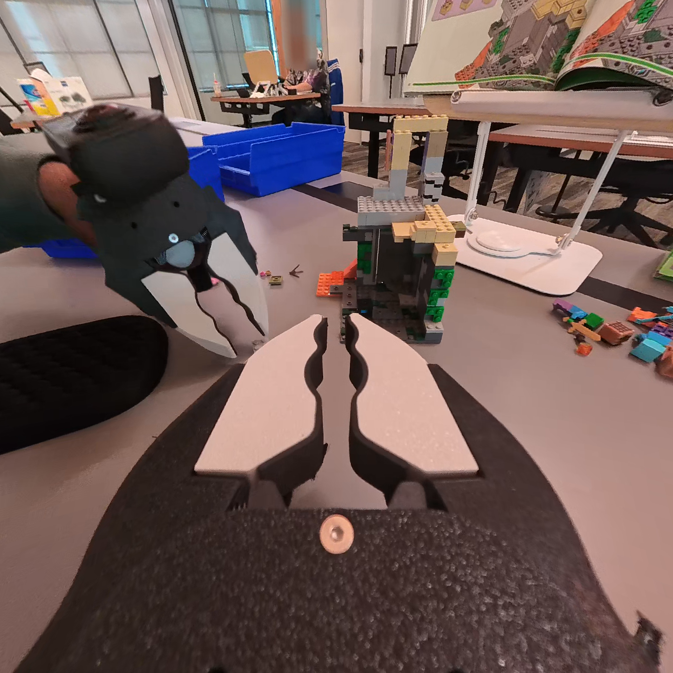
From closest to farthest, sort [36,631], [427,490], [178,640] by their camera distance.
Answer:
1. [178,640]
2. [427,490]
3. [36,631]

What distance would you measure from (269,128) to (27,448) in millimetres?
865

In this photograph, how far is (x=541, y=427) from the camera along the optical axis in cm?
20.6

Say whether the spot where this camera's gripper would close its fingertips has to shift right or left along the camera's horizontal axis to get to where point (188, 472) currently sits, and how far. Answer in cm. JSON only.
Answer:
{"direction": "left", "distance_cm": 3.3}

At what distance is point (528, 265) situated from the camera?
368 millimetres

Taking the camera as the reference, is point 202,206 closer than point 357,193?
Yes

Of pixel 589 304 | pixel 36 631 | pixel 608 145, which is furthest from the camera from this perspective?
pixel 608 145

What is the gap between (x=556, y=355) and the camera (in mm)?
256

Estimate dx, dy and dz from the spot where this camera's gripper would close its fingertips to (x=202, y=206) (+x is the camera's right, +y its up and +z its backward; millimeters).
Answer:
(-96, 84, -57)

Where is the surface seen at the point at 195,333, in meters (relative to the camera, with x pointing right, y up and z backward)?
(-0.110, 0.002, -0.221)

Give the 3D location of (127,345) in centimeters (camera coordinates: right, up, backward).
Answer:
(-19.2, -0.8, -26.0)

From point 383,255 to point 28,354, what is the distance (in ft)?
1.17

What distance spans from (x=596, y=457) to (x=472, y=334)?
13.0cm

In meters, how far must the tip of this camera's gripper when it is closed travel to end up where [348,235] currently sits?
0.19

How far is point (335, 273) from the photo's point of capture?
0.36 metres

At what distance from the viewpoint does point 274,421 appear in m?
0.07

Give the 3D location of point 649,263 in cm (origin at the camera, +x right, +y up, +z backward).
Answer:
(40.8, 9.6, -36.8)

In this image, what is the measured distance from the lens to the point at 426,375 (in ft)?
0.30

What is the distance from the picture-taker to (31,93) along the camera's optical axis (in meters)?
1.98

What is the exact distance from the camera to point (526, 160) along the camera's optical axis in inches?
54.31

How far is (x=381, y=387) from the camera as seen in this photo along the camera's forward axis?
8.6 cm

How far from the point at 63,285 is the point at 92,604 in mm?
487

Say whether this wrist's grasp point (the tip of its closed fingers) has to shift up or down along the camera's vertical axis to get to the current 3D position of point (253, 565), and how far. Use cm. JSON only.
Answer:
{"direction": "down", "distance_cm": 4.6}

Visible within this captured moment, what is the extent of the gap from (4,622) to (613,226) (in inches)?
110.23

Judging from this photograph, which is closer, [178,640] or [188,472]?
[178,640]

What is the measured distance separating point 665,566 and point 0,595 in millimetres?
346

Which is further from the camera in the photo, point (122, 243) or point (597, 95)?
point (597, 95)
